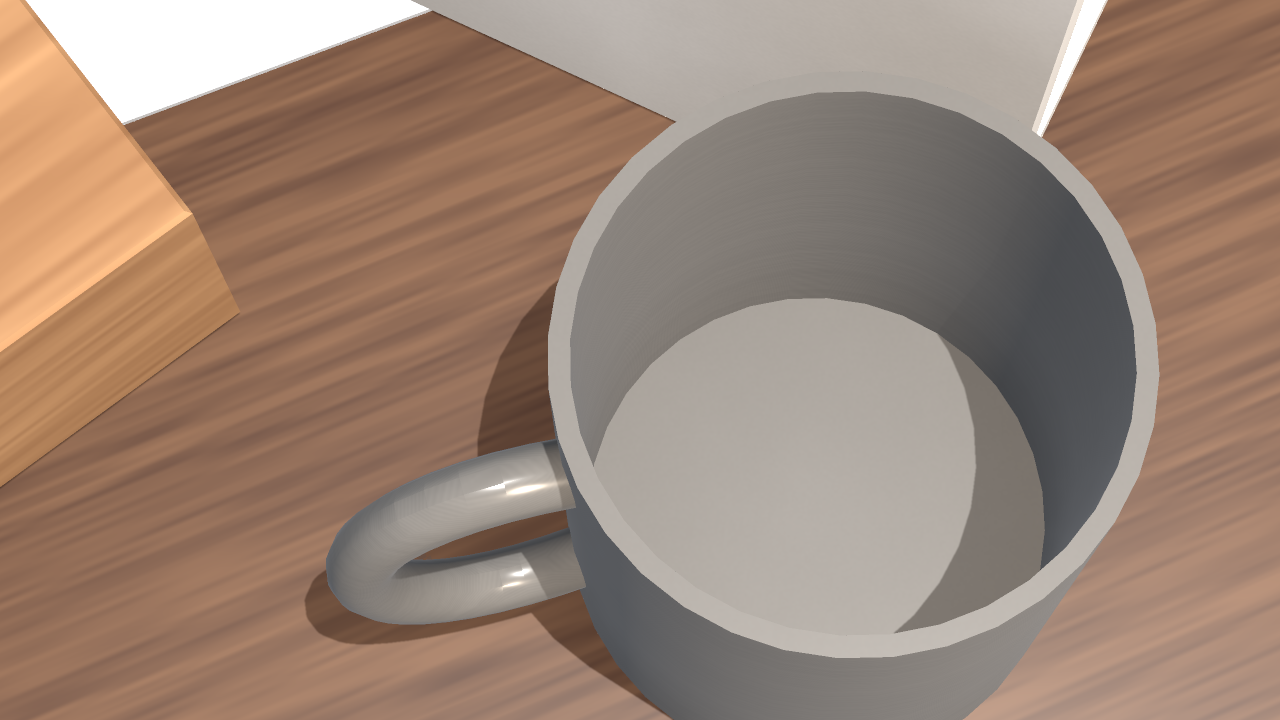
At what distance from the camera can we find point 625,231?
0.400 metres

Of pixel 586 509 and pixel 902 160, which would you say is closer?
pixel 586 509

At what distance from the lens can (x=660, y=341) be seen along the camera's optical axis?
18.58 inches

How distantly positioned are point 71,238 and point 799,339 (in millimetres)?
124

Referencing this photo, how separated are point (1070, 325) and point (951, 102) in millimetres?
46

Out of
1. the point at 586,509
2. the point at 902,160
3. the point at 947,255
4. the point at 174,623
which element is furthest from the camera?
the point at 174,623

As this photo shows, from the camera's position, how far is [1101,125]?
0.495m

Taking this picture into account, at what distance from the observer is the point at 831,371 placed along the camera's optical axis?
1.573 feet

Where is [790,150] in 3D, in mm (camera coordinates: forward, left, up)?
(412, -22, 30)

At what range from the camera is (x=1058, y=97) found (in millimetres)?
486

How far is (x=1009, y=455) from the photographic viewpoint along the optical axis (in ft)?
1.559

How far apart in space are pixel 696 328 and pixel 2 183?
118mm

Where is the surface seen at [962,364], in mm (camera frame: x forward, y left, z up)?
(480, -54, -1)

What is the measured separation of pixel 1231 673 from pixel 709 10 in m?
0.139

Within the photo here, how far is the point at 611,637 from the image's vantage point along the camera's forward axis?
17.77 inches

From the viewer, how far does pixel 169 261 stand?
44.6cm

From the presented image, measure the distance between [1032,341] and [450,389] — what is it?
101 millimetres

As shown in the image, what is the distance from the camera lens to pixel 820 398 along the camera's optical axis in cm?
47.8

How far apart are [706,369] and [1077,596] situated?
0.072 meters

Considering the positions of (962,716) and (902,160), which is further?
(962,716)

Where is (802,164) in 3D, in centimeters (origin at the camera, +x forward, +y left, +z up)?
(41.9, -2.4, 2.9)

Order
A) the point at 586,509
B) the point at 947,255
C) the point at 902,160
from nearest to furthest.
the point at 586,509 → the point at 902,160 → the point at 947,255
